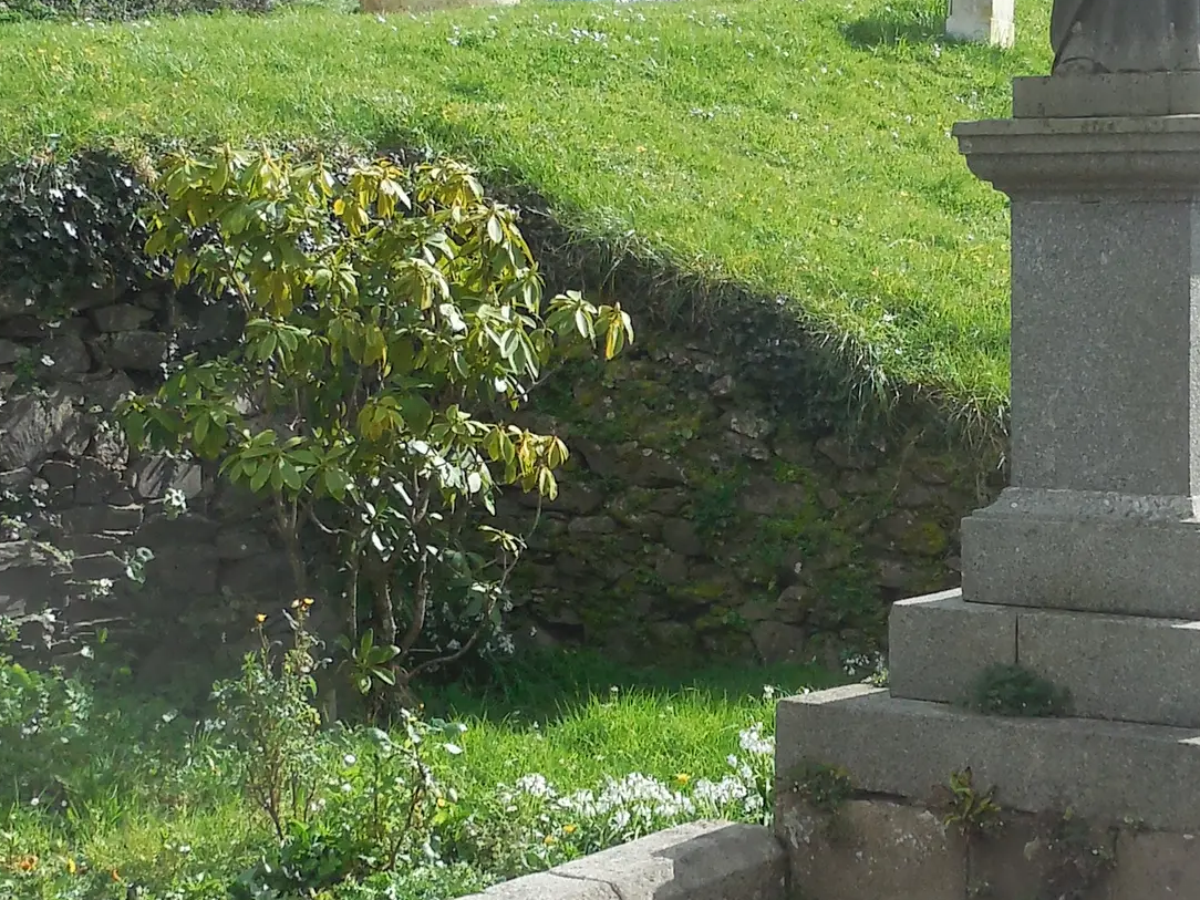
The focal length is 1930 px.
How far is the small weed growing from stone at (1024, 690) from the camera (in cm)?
460.2
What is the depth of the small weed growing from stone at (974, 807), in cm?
454.7
